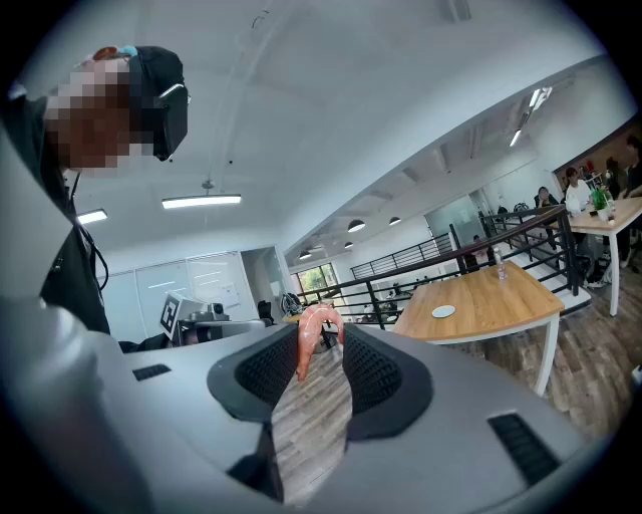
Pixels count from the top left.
- What depth does the camera see the small white plate at? Tell me briefly.
- It's about 0.62 metres away.
- Which is farther from the spot the photo was taken from, the surface at 293,196 or the surface at 420,199? Tell me briefly.
- The surface at 420,199 is the farther one.
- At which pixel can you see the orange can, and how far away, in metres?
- I can't spot any orange can.
- distance the surface at 294,169 and the surface at 219,152
Tell me briefly.
- Around 1.14 metres.
